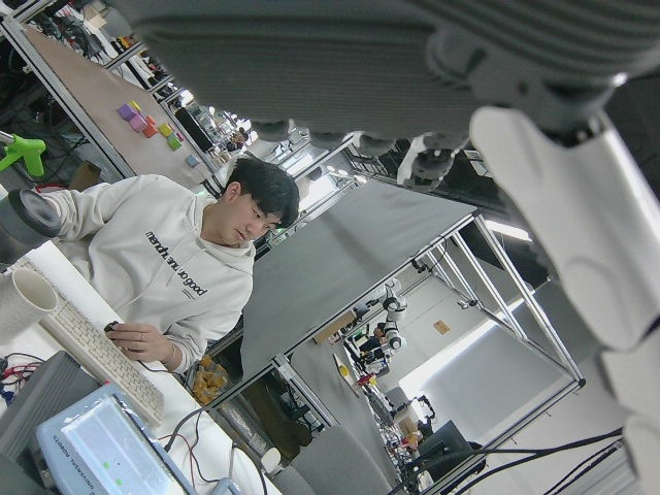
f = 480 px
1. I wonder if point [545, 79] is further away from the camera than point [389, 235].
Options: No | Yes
No
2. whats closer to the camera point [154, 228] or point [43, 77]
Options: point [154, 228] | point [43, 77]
point [154, 228]
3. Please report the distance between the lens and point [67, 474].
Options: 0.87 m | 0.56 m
0.56 m
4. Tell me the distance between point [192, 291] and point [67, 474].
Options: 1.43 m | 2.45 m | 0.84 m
0.84 m
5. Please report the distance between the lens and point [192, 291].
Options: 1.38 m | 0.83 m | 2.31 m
1.38 m
